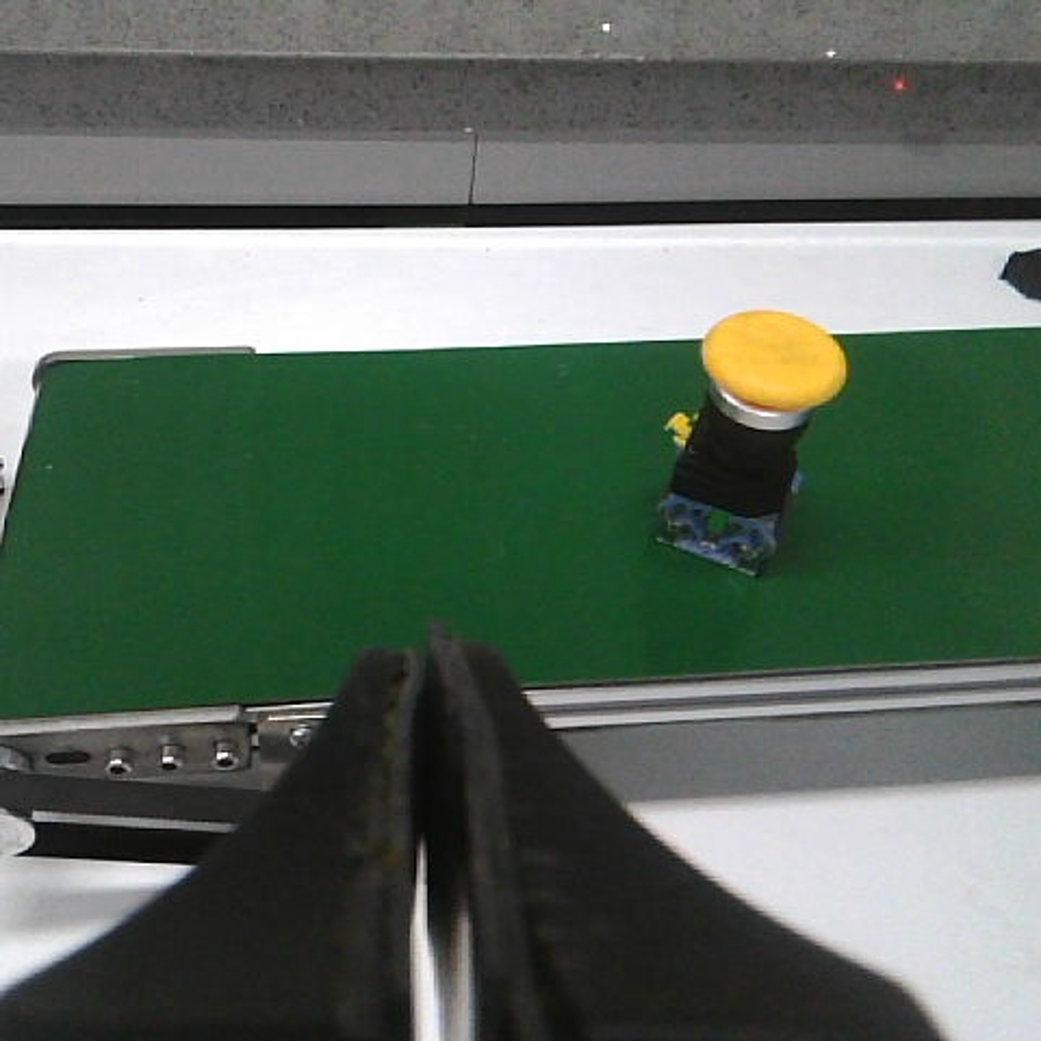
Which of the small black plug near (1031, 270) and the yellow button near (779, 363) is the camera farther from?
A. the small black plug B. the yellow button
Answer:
A
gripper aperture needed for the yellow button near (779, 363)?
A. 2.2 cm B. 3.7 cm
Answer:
B
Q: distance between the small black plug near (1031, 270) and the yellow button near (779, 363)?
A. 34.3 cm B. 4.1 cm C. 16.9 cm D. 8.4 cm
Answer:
A
